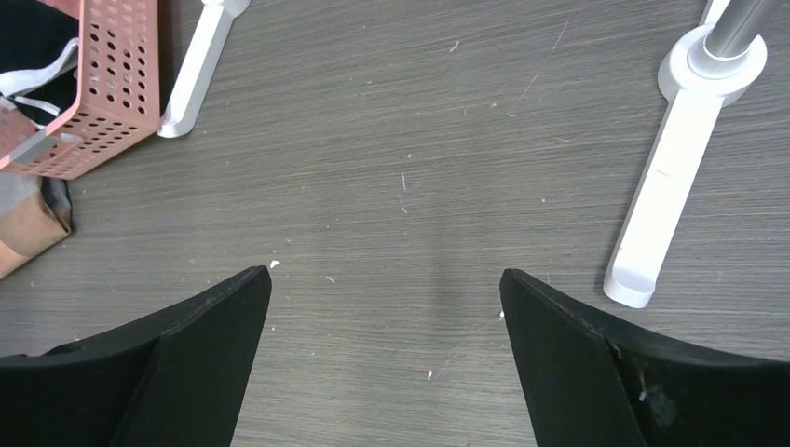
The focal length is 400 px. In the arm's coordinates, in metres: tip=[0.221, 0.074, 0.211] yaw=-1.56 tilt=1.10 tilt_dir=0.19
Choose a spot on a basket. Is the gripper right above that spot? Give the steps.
Basket: pixel (111, 118)
Going straight down, the gripper lands at: (466, 294)
Offset right in the image ≈ -0.332 m
Offset up in the image ≈ 0.173 m
Image right, in the arm's axes = (cos(yaw), sin(yaw)) = (cos(-1.56), sin(-1.56)) = (0.011, -1.000)
Image up, in the arm's axes = (-sin(yaw), cos(yaw)) = (1.000, 0.011)
Move = offset right × image right + offset up × image up = -0.332 × (0.011, -1.000) + 0.173 × (1.000, 0.011) = (0.169, 0.334) m
Target = tip + move = (0.221, 0.074) + (0.169, 0.334) = (0.390, 0.408) m
Length of the move = √(0.169² + 0.334²) = 0.374 m
Lined up (within 0.02 m)? 0.374 ≥ 0.02, so no
